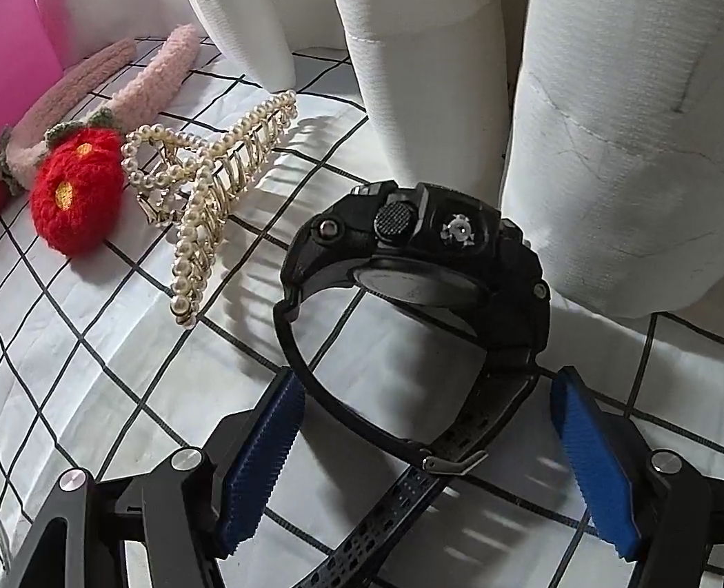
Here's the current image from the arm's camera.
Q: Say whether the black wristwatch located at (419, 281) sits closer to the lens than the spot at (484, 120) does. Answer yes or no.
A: yes
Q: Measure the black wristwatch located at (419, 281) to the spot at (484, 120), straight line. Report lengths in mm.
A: approx. 65 millimetres
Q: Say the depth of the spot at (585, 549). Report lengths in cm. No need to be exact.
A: approx. 9 centimetres
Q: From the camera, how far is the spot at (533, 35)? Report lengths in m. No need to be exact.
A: approx. 0.07 metres
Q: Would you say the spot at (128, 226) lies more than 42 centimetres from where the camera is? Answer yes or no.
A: no
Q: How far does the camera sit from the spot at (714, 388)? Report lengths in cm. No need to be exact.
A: approx. 10 centimetres
